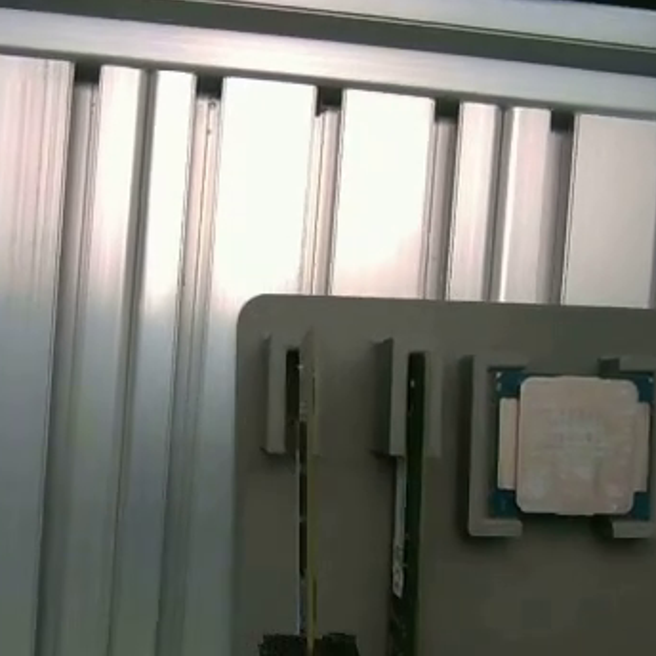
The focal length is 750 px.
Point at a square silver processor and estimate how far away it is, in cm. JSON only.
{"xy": [574, 433], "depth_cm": 23.4}
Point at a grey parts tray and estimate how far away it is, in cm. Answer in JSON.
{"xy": [574, 626], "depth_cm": 24.8}
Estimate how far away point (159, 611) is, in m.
0.247
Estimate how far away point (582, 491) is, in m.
0.235
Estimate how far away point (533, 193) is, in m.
0.254
